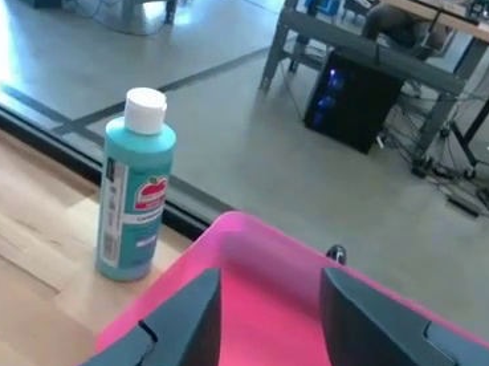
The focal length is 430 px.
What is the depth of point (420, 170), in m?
2.629
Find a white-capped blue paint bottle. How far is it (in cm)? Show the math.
Pixel: (139, 135)
Opposite edges: (102, 181), (168, 187)
Span in the image = √((168 - 102)² + (187 - 181)²) = 66 px
Physical span ≈ 4.8 cm
Depth = focal length × physical span / span in the image = 430 × 4.8 / 66 = 31.3 cm
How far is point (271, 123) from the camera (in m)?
2.675
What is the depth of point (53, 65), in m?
2.537
